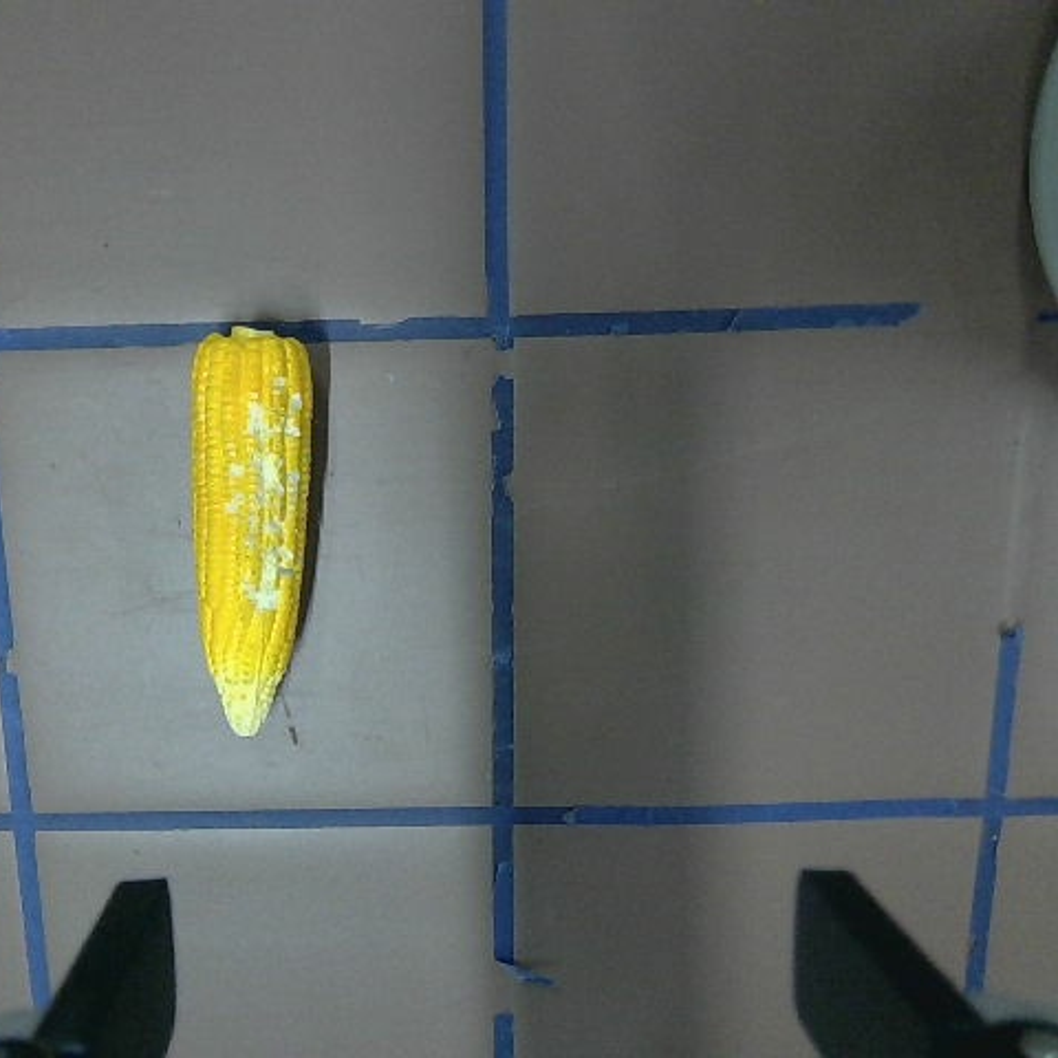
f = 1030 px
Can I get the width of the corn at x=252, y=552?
5.0 centimeters.
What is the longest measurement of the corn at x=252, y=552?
18.5 centimeters.
